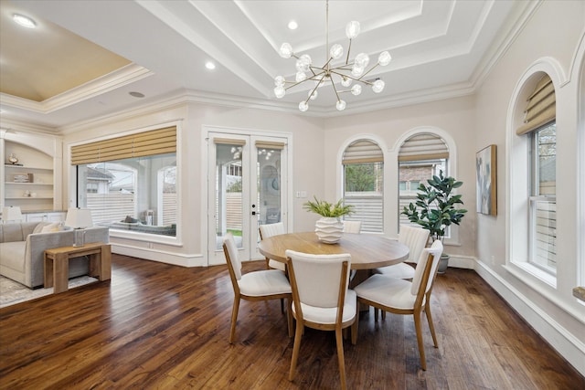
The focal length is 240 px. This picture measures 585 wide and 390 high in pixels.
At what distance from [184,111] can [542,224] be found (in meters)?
4.90

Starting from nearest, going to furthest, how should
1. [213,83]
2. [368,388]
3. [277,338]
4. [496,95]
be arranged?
[368,388]
[277,338]
[496,95]
[213,83]

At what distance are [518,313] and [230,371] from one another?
2727mm

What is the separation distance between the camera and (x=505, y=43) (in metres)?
2.58

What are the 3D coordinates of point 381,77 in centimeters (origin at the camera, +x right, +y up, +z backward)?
(130, 172, -349)

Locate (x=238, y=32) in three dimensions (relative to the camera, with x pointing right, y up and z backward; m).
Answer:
(-0.66, 1.97, -2.91)

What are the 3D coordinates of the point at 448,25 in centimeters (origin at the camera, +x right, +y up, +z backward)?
(174, 189, -267)

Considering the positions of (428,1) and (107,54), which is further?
(107,54)

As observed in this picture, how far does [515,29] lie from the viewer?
7.77 feet

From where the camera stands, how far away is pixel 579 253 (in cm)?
164

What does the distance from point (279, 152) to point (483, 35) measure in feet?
10.3

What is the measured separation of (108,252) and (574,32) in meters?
5.24

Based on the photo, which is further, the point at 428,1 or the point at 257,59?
the point at 257,59

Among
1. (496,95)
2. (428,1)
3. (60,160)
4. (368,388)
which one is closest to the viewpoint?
(368,388)

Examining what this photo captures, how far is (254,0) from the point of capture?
2.49m

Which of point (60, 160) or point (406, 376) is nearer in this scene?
point (406, 376)

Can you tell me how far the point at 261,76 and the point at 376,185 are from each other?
274 centimetres

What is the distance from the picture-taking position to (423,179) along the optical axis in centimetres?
419

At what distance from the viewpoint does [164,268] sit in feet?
12.8

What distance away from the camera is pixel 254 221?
14.1 feet

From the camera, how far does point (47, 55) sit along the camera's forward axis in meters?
3.53

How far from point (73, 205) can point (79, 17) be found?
16.5 feet

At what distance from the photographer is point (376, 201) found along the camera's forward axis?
4465 mm
